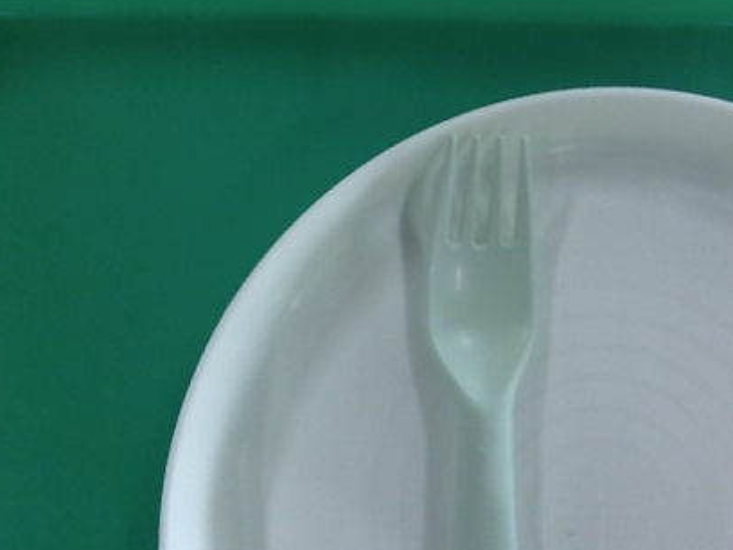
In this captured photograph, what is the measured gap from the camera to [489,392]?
0.597 ft

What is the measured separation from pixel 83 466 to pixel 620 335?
4.86 inches

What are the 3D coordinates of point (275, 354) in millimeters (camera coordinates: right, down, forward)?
(-19, 17, 182)

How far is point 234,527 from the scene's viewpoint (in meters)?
0.18

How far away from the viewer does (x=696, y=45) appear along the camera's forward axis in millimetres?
187

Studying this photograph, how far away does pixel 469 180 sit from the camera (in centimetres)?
17.5

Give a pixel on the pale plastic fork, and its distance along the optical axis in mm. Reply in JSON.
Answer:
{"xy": [475, 324], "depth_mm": 181}

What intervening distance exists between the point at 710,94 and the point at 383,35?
0.253 feet

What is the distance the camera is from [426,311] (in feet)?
0.60

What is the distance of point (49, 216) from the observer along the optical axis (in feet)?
0.63

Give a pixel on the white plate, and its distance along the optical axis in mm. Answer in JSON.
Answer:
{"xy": [699, 414], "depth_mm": 183}

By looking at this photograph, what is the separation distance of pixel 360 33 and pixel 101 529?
0.414 feet

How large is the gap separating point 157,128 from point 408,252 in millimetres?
64

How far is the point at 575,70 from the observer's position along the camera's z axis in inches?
7.40

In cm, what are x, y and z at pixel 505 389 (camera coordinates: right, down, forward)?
(3.0, 2.5, 18.2)

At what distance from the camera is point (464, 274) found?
18.0 cm
